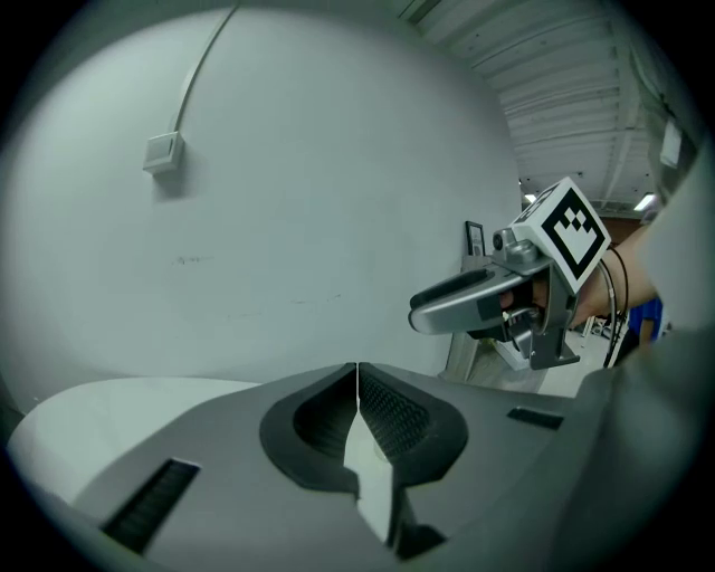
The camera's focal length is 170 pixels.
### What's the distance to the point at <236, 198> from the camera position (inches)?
The point at <236, 198> sits about 12.8 inches away.

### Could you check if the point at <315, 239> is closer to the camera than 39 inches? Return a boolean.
True

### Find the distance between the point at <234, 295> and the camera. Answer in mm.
About 363 millimeters.

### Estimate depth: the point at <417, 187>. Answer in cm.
Around 52.8 centimeters.

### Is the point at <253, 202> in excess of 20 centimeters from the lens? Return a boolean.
True

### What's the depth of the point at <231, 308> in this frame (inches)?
Around 14.4 inches.

